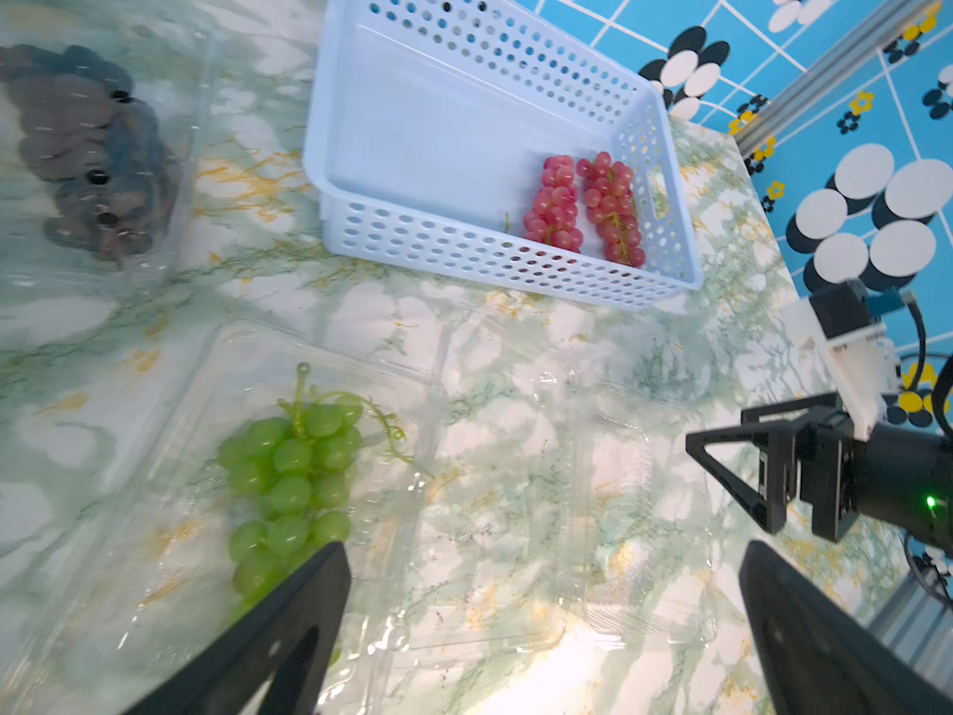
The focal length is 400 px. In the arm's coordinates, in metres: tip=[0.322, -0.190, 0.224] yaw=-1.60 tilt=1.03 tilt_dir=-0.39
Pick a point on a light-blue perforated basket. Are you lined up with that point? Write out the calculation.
Light-blue perforated basket: pixel (473, 248)
Going straight down, the gripper lands at: (370, 554)
Gap right in the image ≈ 0.028 m
Gap up in the image ≈ 0.192 m
Image right, in the arm's axes = (cos(yaw), sin(yaw)) = (cos(-1.60), sin(-1.60)) = (-0.029, -1.000)
Image up, in the arm's axes = (-sin(yaw), cos(yaw)) = (1.000, -0.029)
Move = gap right × image right + gap up × image up = 0.028 × (-0.029, -1.000) + 0.192 × (1.000, -0.029) = (0.191, -0.034) m
New position = tip + move = (0.322, -0.190) + (0.191, -0.034) = (0.513, -0.224) m
Length of the move = √(0.191² + (-0.034)²) = 0.194 m
Lined up (within 0.02 m)? 0.194 ≥ 0.02, so no
